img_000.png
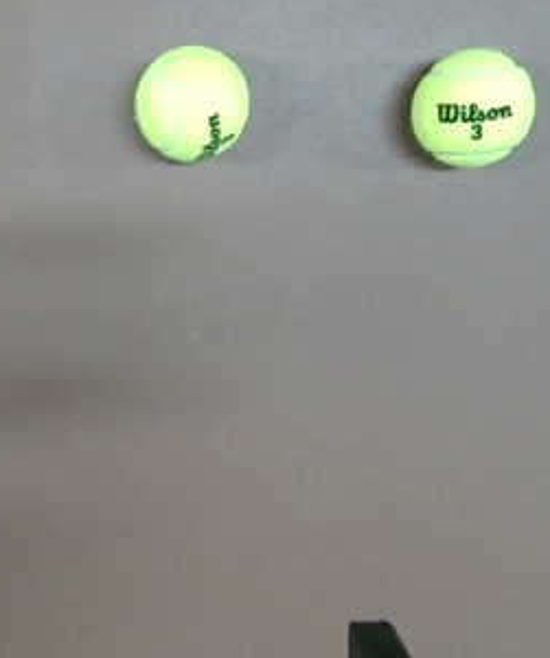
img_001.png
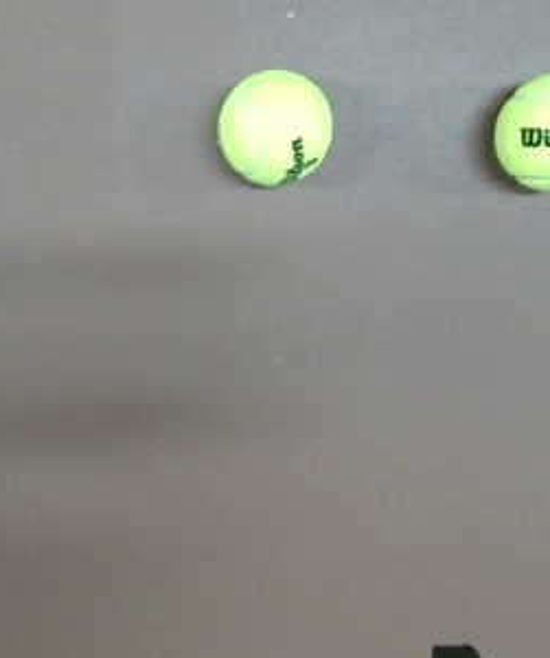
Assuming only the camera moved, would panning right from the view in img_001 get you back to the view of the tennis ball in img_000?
Yes.

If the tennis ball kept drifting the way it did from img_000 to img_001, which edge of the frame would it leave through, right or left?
Right.

